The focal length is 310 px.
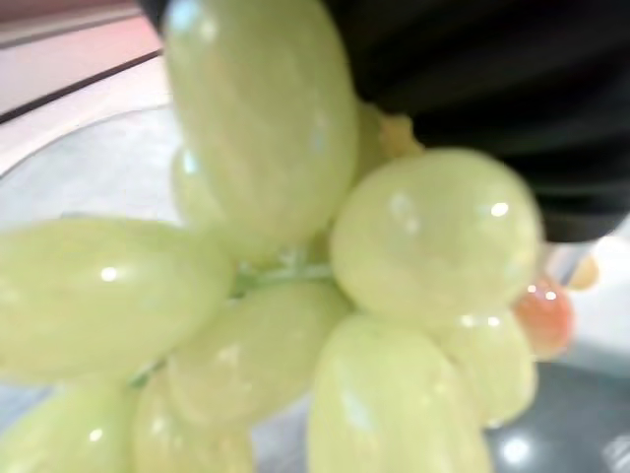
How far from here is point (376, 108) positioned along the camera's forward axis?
0.220 ft

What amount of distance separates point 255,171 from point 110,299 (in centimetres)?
4.0

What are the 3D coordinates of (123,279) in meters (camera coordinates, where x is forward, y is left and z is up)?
(0.061, 0.039, -0.005)

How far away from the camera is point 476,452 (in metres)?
0.057

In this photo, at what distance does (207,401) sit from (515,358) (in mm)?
72

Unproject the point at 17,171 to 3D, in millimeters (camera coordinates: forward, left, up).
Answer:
(329, 324, 88)

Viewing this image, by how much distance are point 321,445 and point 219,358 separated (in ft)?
0.097

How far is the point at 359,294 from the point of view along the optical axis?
7.0 cm

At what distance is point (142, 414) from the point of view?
78mm

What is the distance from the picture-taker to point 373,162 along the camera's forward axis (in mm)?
76

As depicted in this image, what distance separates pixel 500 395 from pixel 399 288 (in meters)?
0.039

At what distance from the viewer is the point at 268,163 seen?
2.41 inches

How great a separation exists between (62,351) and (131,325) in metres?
0.013

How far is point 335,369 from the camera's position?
63 mm

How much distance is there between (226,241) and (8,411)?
21.8 cm

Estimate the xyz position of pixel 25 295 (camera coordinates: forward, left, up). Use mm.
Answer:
(57, 55, -7)

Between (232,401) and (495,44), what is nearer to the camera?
(495,44)

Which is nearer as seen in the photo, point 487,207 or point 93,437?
point 487,207

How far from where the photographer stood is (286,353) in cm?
7.2

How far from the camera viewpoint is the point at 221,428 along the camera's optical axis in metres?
0.071

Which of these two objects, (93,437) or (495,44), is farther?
(93,437)
